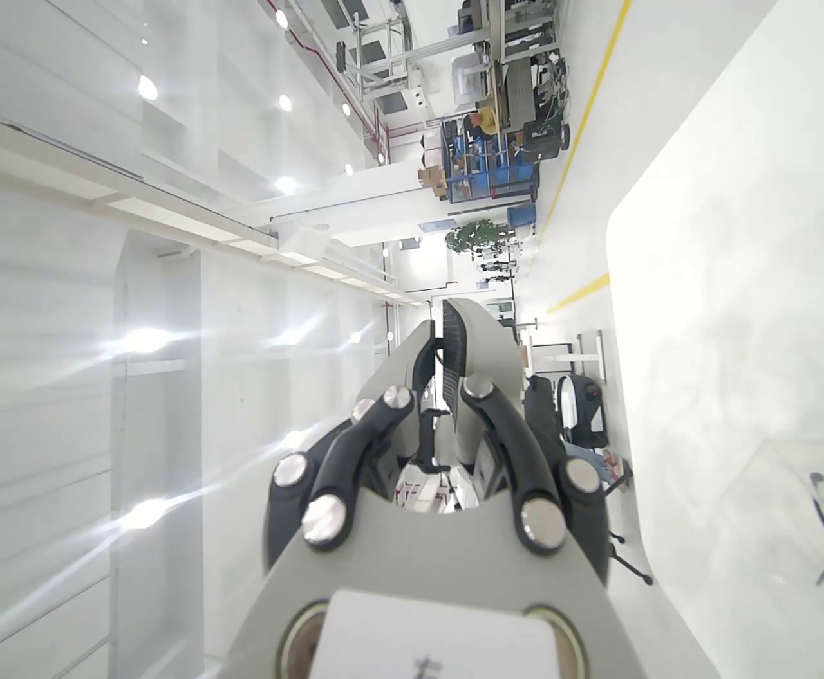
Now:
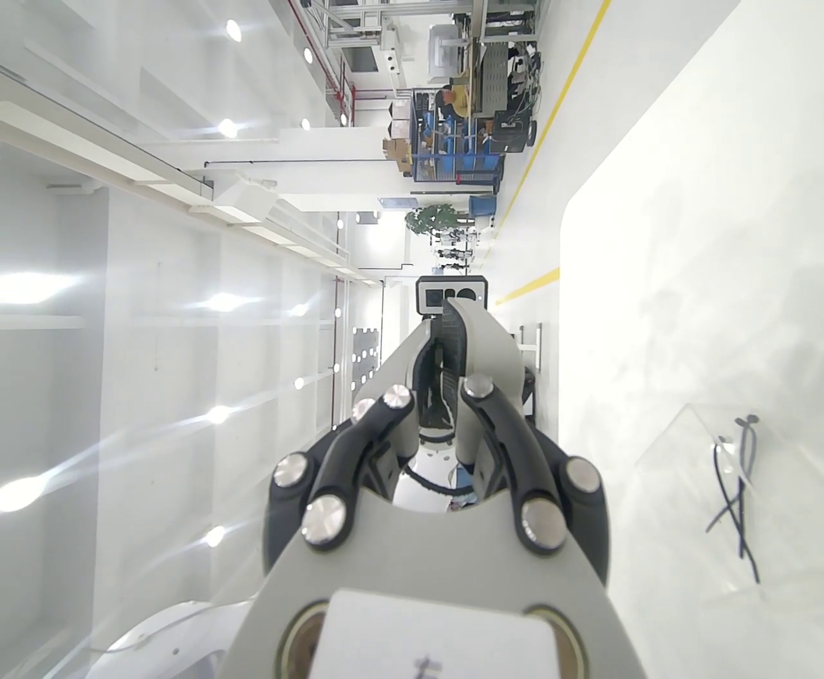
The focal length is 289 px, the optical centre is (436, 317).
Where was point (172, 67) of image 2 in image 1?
[241, 144]
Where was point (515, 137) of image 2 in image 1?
[548, 144]
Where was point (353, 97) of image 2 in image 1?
[387, 136]
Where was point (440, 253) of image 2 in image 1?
[483, 267]
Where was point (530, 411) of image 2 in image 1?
[601, 427]
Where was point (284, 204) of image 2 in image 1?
[336, 243]
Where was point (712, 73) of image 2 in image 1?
[749, 86]
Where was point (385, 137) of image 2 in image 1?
[419, 168]
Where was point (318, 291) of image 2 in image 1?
[371, 318]
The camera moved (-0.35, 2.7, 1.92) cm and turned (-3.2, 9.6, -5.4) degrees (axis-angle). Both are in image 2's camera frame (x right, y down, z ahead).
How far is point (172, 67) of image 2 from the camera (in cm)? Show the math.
Match in image 1: (241, 144)
Lens distortion: small
Without the rotation = (241, 144) rotated by (3.2, -9.6, 5.4) degrees = (173, 70)
Parallax in y = 70 - 67 = 3 px, too small to triangulate
Depth ≈ 376.0 cm
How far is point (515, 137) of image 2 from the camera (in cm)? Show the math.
Match in image 1: (548, 144)
Lens distortion: small
Without the rotation = (548, 144) rotated by (3.2, -9.6, 5.4) degrees = (514, 140)
Parallax in y = 140 - 137 = 3 px, too small to triangulate
Depth ≈ 334.9 cm
